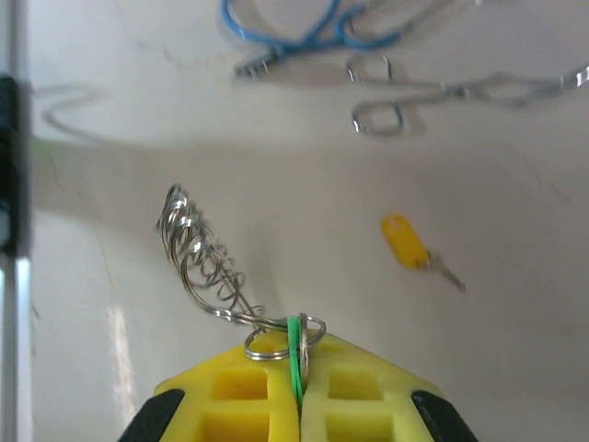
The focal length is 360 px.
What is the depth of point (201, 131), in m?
0.329
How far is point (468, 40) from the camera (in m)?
0.386
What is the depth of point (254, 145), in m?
0.321
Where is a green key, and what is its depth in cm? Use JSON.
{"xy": [294, 346], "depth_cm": 7.8}
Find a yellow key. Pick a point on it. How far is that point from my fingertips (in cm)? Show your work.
Where the fingertips would meet: at (297, 350), depth ≈ 9.4 cm
Yellow key: at (405, 241), depth ≈ 27.1 cm
Forward = object depth − fingertip depth = 27.1 − 9.4 = 17.7 cm
Right of the fingertips ≈ 8.3 cm
Down from the fingertips ≈ -1.8 cm
Straight-line distance = √(forward² + right² + down²) = √(17.7² + 8.3² + (-1.8)²) = 19.6 cm
